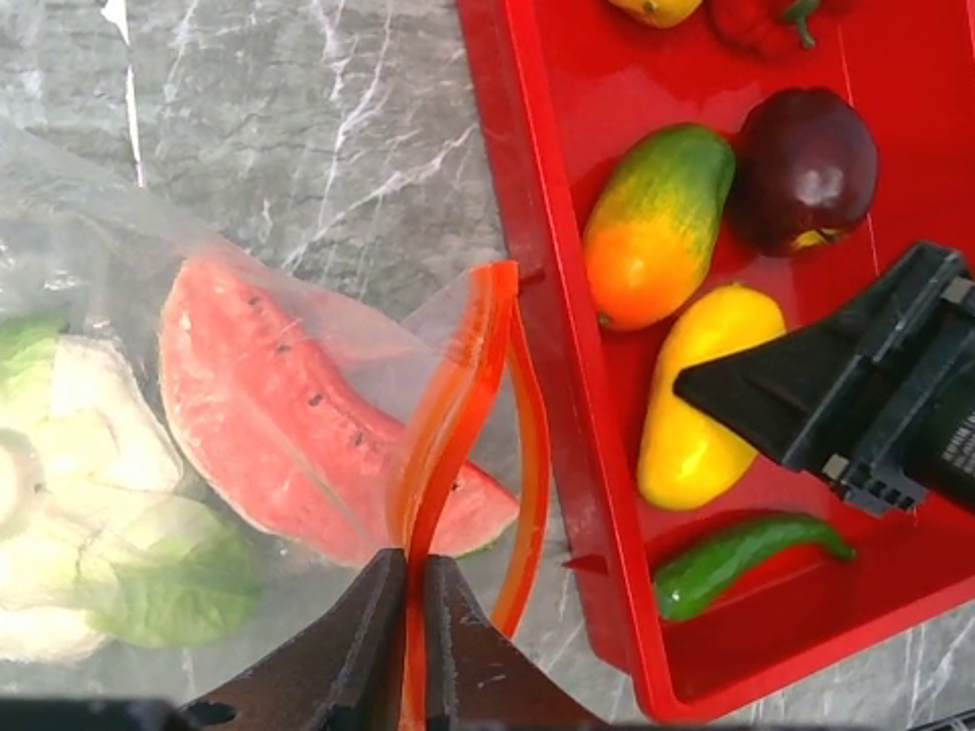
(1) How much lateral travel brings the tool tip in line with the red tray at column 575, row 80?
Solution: 6.8 centimeters to the right
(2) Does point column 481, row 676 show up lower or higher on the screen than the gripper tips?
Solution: lower
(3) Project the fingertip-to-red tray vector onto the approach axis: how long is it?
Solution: 34.1 centimeters
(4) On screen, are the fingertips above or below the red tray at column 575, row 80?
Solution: below
